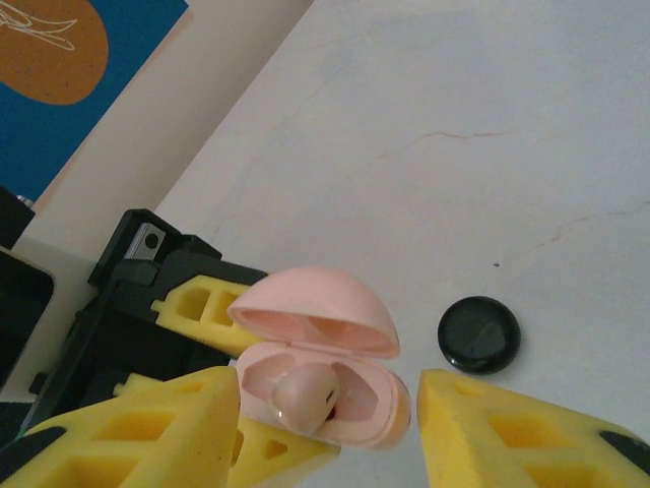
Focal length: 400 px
Moving from the pink earbud near [303, 400] to the black round disc, does the horizontal pixel coordinate increase? Yes.
With pixel x growing to the right, is the x of the pink earbud near [303, 400] minus the x of the black round disc negative or positive? Negative.
A rope from the camera is just long enough to reach the pink earbud near [303, 400]. Would it reach the black round disc too? No.
Suppose the pink earbud near [303, 400] and the black round disc were shifted, keeping their distances from the camera, so it looked straight through both. Which would be in front, the pink earbud near [303, 400] or the black round disc? The pink earbud.
